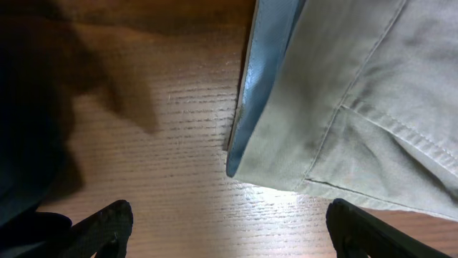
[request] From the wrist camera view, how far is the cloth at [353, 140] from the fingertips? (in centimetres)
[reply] 7.6
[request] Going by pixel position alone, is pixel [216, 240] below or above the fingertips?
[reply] below
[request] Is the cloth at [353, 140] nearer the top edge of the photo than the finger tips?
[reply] yes
